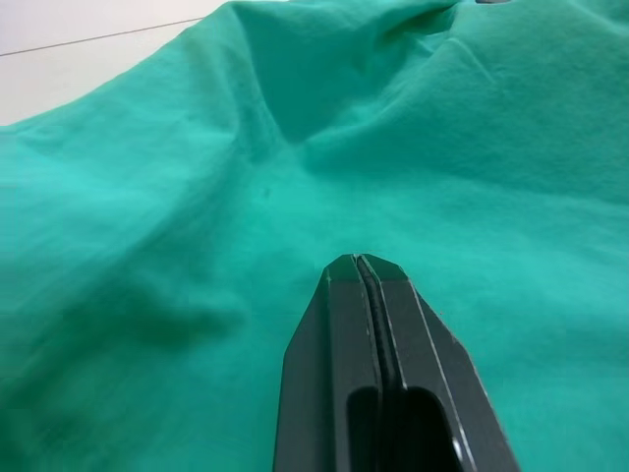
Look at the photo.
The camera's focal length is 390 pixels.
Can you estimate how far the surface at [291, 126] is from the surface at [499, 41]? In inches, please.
2.8

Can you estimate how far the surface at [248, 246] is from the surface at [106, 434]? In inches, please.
2.0

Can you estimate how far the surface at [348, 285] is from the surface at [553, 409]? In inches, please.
2.1

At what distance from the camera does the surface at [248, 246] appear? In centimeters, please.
10.2

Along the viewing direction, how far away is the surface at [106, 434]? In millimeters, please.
71

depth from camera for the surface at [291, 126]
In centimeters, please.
12.6

